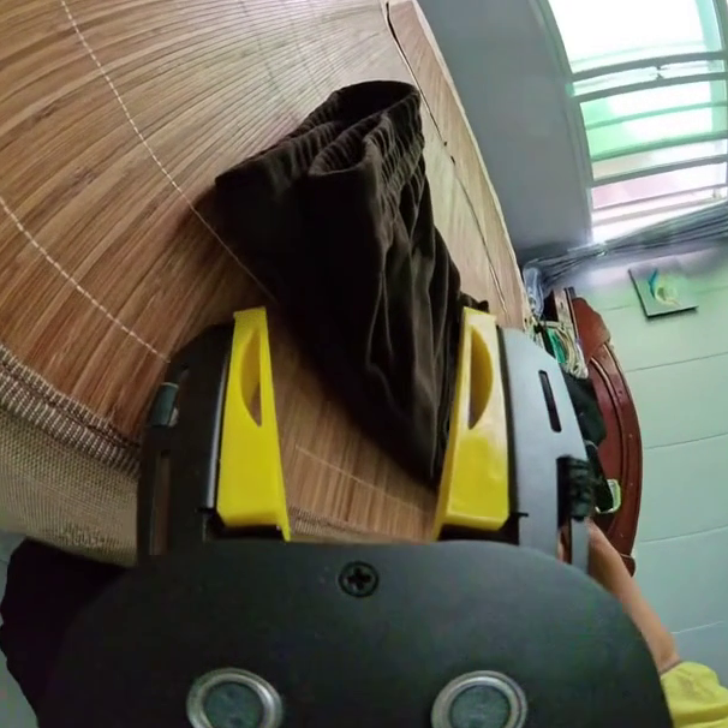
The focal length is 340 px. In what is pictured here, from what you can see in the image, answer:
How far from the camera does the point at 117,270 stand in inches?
4.39

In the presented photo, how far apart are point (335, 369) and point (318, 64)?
294 millimetres

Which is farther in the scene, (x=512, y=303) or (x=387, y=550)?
(x=512, y=303)

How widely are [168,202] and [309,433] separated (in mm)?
154

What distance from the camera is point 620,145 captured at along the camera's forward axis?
1.757m

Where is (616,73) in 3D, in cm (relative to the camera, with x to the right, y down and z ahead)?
(172.2, -182.6, 130.9)

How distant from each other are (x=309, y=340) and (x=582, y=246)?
3020 mm

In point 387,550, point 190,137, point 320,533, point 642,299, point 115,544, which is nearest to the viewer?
point 387,550

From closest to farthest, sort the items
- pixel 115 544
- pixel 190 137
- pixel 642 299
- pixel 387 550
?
pixel 387 550, pixel 115 544, pixel 190 137, pixel 642 299

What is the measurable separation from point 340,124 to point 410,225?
104 millimetres

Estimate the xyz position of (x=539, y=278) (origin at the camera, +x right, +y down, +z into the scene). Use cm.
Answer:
(148.0, -68.0, 255.9)

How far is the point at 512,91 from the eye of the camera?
60.68 inches

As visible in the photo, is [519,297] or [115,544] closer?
[115,544]

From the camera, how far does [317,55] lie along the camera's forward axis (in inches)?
9.50

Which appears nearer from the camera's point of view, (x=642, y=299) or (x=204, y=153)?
(x=204, y=153)

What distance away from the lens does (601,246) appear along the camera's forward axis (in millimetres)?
2322

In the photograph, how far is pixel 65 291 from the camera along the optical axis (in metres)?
0.092

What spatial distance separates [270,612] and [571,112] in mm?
2649

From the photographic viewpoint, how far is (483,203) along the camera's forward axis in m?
1.105

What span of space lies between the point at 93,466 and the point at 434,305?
357mm

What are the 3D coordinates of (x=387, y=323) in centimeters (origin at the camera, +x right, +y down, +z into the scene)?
(1.6, -2.7, 22.5)

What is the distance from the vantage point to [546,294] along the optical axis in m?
2.577

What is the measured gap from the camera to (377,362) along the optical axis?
23.3cm
